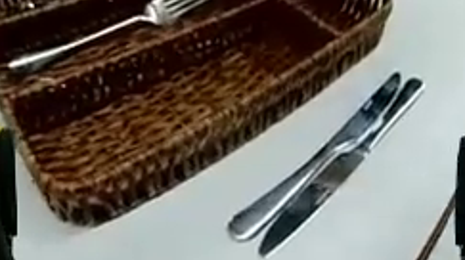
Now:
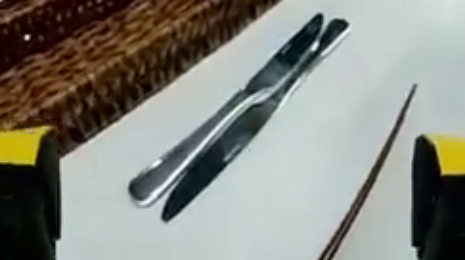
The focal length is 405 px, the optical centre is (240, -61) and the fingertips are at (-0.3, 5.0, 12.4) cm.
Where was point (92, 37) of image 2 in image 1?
[191, 82]
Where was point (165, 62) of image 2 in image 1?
[266, 111]
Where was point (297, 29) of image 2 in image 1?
[378, 86]
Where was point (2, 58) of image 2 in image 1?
[103, 95]
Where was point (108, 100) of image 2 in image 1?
[213, 143]
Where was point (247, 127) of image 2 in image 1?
[335, 174]
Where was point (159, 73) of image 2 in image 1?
[259, 121]
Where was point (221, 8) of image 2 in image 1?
[318, 64]
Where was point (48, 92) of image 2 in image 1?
[150, 131]
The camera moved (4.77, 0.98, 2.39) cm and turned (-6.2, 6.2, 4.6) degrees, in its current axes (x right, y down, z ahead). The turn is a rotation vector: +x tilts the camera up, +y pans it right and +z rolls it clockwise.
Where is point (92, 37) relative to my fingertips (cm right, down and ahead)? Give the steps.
Match in image 1: (191, 82)
Lens distortion: too large to triangulate
Depth ≈ 29.1 cm
Right of the camera ≈ -11.4 cm
Down from the camera ≈ 7.5 cm
Offset = (right, down, depth) - fingertips = (-11.4, 7.5, 29.1) - (-0.3, 5.0, 12.4) = (-11.1, 2.5, 16.7) cm
If I closed now, would that point be between the fingertips? no
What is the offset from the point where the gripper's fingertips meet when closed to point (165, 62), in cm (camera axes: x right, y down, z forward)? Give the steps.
Match in image 1: (266, 111)
Lens distortion: too large to triangulate
Depth ≈ 25.8 cm
Right of the camera ≈ -5.0 cm
Down from the camera ≈ 8.2 cm
Offset = (right, down, depth) - fingertips = (-5.0, 8.2, 25.8) - (-0.3, 5.0, 12.4) = (-4.7, 3.2, 13.4) cm
If I closed now, would that point be between the fingertips? no
